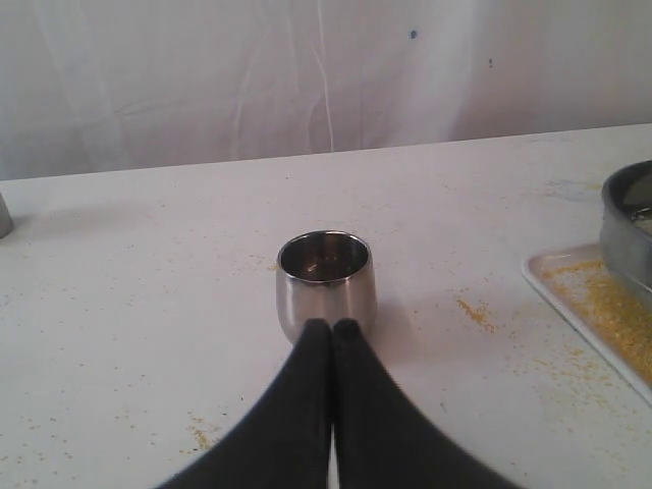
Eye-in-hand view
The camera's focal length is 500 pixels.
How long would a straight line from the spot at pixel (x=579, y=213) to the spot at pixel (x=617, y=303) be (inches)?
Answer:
6.0 inches
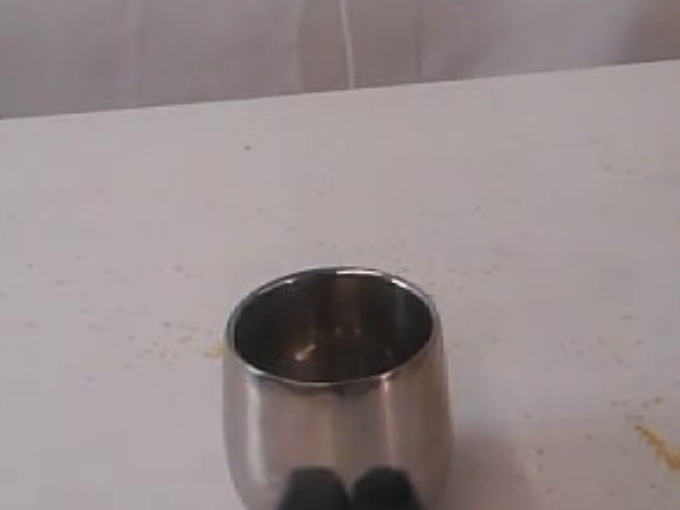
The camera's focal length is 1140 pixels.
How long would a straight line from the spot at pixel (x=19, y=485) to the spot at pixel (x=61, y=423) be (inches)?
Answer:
1.5 inches
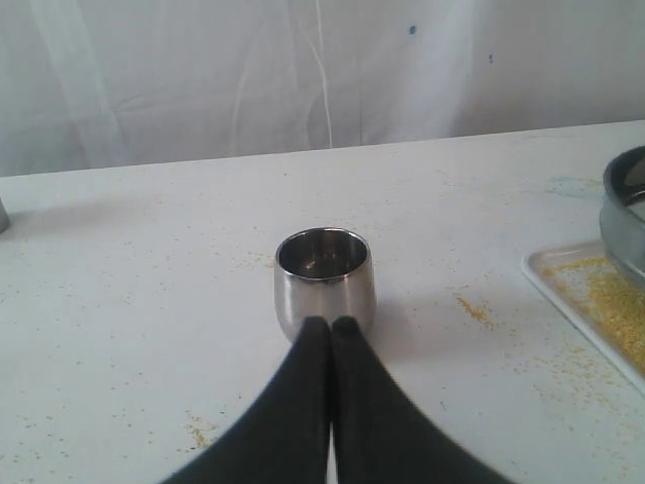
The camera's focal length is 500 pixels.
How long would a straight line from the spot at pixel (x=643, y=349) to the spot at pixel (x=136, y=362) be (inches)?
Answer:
14.2 inches
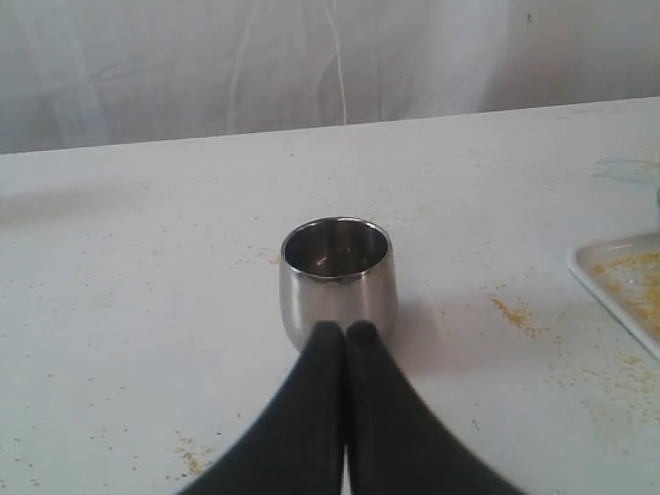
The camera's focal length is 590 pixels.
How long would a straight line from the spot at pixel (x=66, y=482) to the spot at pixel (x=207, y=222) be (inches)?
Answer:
10.6 inches
